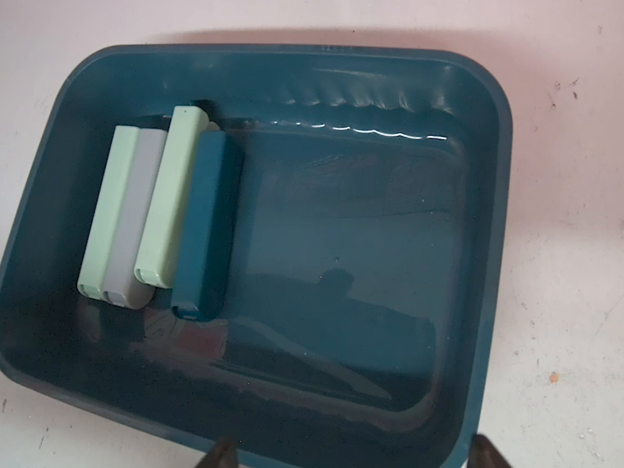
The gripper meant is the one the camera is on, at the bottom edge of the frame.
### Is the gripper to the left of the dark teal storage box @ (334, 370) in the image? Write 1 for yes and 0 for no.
0

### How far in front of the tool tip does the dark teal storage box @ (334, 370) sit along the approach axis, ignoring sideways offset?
14.9 centimetres

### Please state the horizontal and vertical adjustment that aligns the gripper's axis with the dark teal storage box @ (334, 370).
left: 1.9 centimetres, down: 11.7 centimetres

